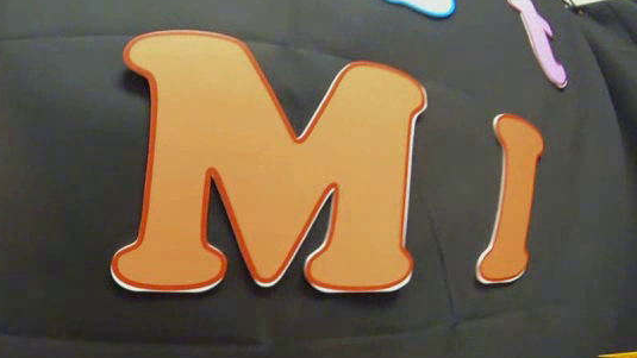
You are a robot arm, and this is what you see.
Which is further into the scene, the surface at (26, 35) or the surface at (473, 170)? surface at (473, 170)
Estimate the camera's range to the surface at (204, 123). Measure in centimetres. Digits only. 40.5
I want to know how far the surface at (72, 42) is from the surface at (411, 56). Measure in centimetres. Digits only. 47.2
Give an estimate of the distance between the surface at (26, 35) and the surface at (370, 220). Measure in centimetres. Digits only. 49.8
